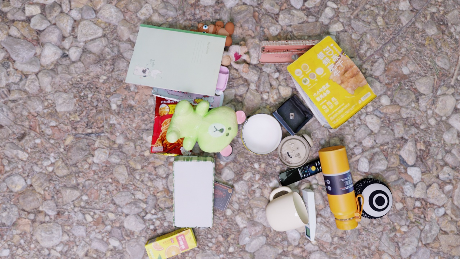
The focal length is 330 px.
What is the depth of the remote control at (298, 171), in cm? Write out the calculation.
Opposite edges: (279, 181), (320, 164)
Physical span across the line of sight: about 13.1 cm
Span in pixels = sqrt((320 - 279)^2 + (181 - 164)^2) = 44 px
Distance from the camera = focal length * physical span / span in pixels = 330 * 13.1 / 44 = 98.2 cm
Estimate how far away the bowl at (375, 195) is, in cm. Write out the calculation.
Opposite edges: (373, 178), (373, 218)
Physical span across the line of sight: about 11.9 cm
Span in pixels = 218 - 178 = 40 px
Distance from the camera = focal length * physical span / span in pixels = 330 * 11.9 / 40 = 98.2 cm
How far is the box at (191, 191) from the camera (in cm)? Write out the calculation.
Opposite edges: (193, 155), (193, 227)
Physical span across the line of sight: about 19.8 cm
Span in pixels = 227 - 155 = 72 px
Distance from the camera = focal length * physical span / span in pixels = 330 * 19.8 / 72 = 90.8 cm
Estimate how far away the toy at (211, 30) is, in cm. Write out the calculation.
Opposite edges: (191, 29), (228, 46)
Physical span across the line of sight: about 12.1 cm
Span in pixels = sqrt((228 - 191)^2 + (46 - 29)^2) = 41 px
Distance from the camera = focal length * physical span / span in pixels = 330 * 12.1 / 41 = 97.4 cm
